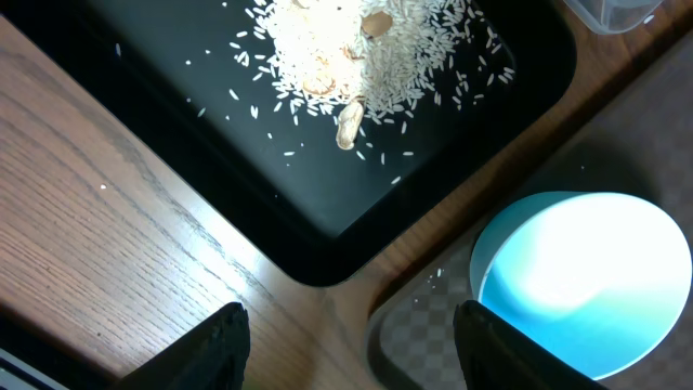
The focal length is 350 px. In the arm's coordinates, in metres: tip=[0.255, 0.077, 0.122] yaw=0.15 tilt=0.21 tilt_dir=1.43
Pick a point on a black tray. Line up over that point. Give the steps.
Black tray: pixel (318, 210)
Where the gripper would land: (335, 197)
Gap right in the picture: about -0.010 m
Gap up in the picture: about -0.009 m
Picture right, in the arm's axes = (cos(yaw), sin(yaw)) = (cos(0.15), sin(0.15)) = (0.989, 0.149)
Picture up, in the arm's axes = (-sin(yaw), cos(yaw)) = (-0.149, 0.989)
Move = gap right * picture right + gap up * picture up = -0.010 * (0.989, 0.149) + (-0.009) * (-0.149, 0.989) = (-0.009, -0.010) m
Target = tip + move = (0.255, 0.077) + (-0.009, -0.010) = (0.246, 0.067) m
Distance to move = sqrt((-0.009)^2 + (-0.010)^2) = 0.013 m
Already lined up (within 0.02 m)? 0.013 < 0.02, so yes
